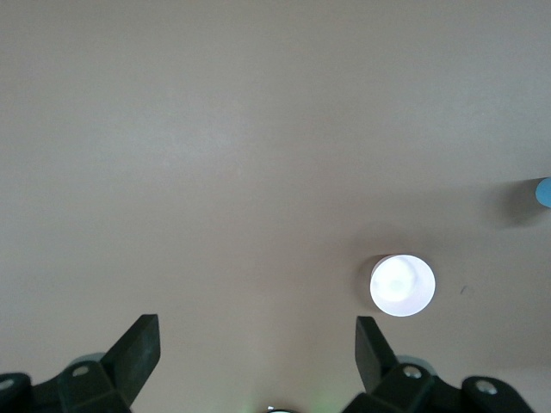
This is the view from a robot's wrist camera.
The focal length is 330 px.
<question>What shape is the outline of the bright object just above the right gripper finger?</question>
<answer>Round, roughly circular</answer>
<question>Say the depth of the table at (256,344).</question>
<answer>686 mm</answer>
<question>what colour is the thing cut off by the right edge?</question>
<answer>Light blue</answer>
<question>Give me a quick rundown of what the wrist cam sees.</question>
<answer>Mostly a plain, greyish-beige surface with a white cup-like object right of centre and a blue item cut off at the right edge. Two black gripper fingers come in from the bottom corners, and something mostly out of frame sits at the bottom edge between them.</answer>
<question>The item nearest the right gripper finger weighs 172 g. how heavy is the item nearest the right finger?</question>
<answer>172 g</answer>
